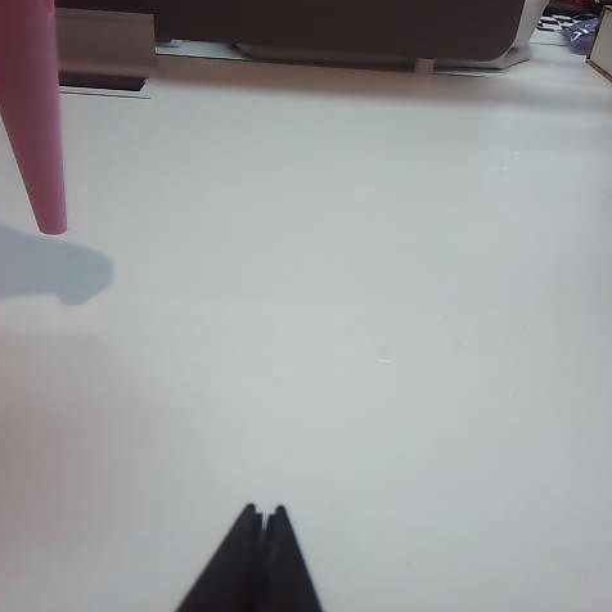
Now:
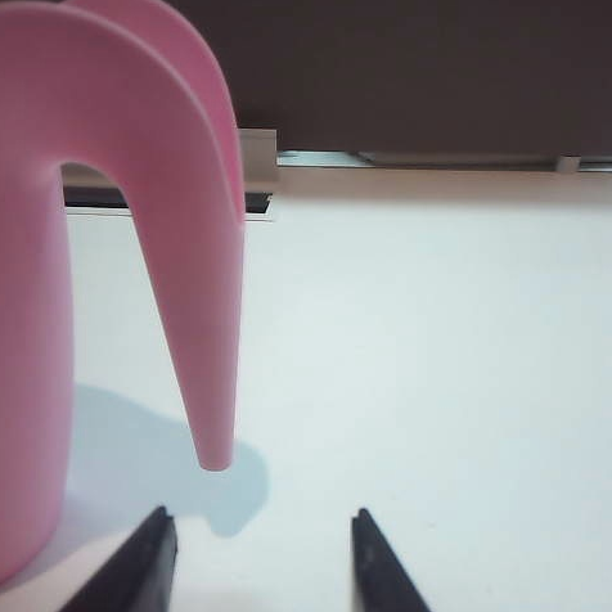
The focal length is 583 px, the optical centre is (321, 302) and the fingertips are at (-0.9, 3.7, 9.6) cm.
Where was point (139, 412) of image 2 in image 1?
[0, 228]
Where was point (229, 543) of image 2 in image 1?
[76, 308]
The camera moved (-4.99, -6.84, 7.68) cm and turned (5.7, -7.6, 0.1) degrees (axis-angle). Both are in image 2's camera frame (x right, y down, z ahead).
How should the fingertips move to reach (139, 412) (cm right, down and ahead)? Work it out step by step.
In image 1: (0, 228)
Lens distortion: small
Corrected for the turn = (0, 228) rotated by (-5.7, 7.6, -0.1) degrees = (96, 290)
Disparity in y = 290 − 412 = -122 px
Pixels from centre = 290 − 302 = -12 px
Depth = (focal length × move down − pixels from centre × move ahead) ÷ disparity = (583 × (-6.84) − (-12) × 7.68) ÷ (-122) = (-3987.72 − (-92.16)) ÷ (-122) = -3895.56 ÷ (-122) = 31.9 cm
Right of the camera = (x − centre x) × depth ÷ focal length = (139 − 321) × 31.9 ÷ 583 = -10.0 cm
Down from the camera = (y − centre y) × depth ÷ focal length = (412 − 302) × 31.9 ÷ 583 = 6.0 cm
Offset = (right, down, depth) − fingertips = (-10.0, 6.0, 31.9) − (-0.9, 3.7, 9.6) = (-9.1, 2.3, 22.3) cm
If I closed now, would that point be between the fingertips? no
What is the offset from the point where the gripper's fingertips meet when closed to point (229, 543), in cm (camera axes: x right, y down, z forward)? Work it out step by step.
In image 1: (76, 308)
Lens distortion: small
Corrected for the turn = (76, 308) rotated by (-5.7, 7.6, -0.1) degrees = (162, 365)
Disparity in y = 365 − 543 = -178 px
Pixels from centre = 365 − 302 = 63 px
Depth = (focal length × move down − pixels from centre × move ahead) ÷ disparity = (583 × (-6.84) − 63 × 7.68) ÷ (-178) = (-3987.72 − 483.84) ÷ (-178) = -4471.56 ÷ (-178) = 25.1 cm
Right of the camera = (x − centre x) × depth ÷ focal length = (229 − 321) × 25.1 ÷ 583 = -4.0 cm
Down from the camera = (y − centre y) × depth ÷ focal length = (543 − 302) × 25.1 ÷ 583 = 10.4 cm
Offset = (right, down, depth) − fingertips = (-4.0, 10.4, 25.1) − (-0.9, 3.7, 9.6) = (-3.1, 6.7, 15.5) cm
If I closed now, would that point be between the fingertips? no
